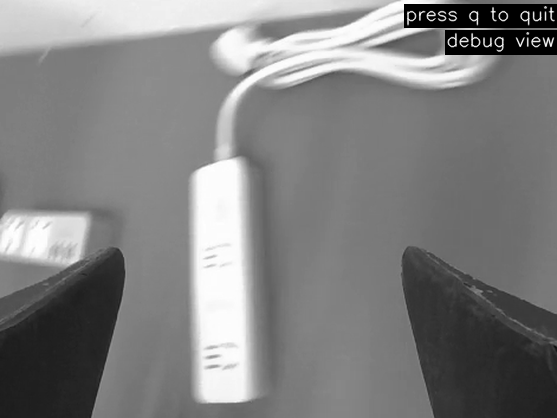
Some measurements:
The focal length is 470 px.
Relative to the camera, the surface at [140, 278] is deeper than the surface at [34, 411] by 0.322 metres.
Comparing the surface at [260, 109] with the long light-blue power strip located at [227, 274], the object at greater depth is the surface at [260, 109].
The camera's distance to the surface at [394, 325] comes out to 0.291 metres.
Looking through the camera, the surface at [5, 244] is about 0.489 metres away.
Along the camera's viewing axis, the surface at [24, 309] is 0.093 metres out.
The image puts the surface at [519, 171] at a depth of 0.272 metres.
